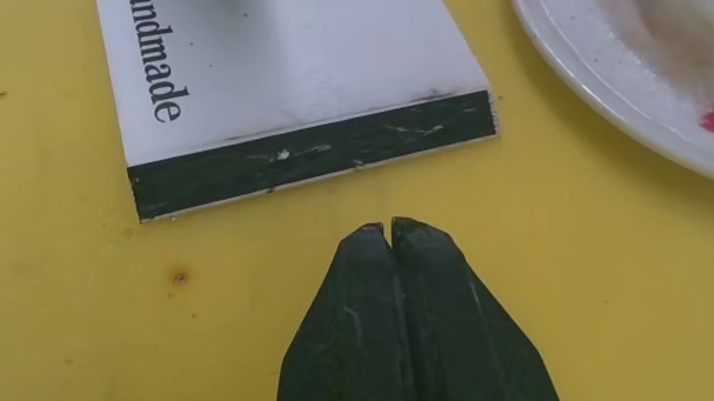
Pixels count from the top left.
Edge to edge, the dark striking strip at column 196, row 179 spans 1.1cm.
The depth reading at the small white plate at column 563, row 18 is 13.9cm.
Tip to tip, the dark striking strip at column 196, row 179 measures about 8.5cm.
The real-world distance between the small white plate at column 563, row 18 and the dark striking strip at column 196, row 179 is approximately 10.0cm.
